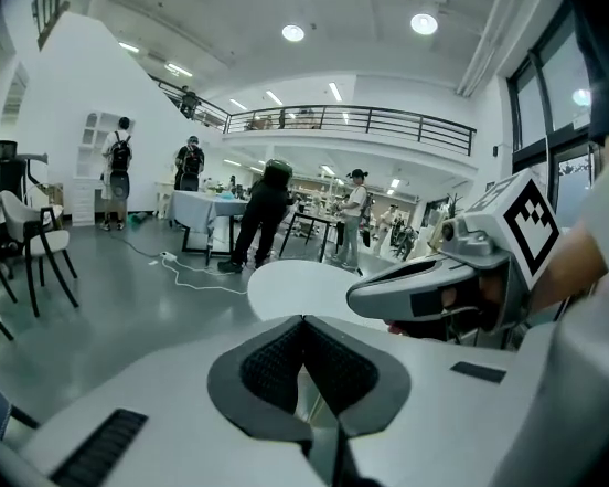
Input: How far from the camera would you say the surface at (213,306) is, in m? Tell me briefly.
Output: The surface at (213,306) is at a depth of 1.272 m.
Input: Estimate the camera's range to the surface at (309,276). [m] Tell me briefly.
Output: The camera sees the surface at (309,276) at a depth of 0.675 m.
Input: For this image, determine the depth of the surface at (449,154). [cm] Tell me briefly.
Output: The distance from the camera to the surface at (449,154) is 289.8 cm.
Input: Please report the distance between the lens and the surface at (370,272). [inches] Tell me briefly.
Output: Along the camera's viewing axis, the surface at (370,272) is 123.0 in out.
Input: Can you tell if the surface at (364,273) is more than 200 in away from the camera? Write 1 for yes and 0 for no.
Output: 0
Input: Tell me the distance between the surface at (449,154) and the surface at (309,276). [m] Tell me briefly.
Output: A string stretched from the surface at (449,154) to the surface at (309,276) would measure 4.661 m.
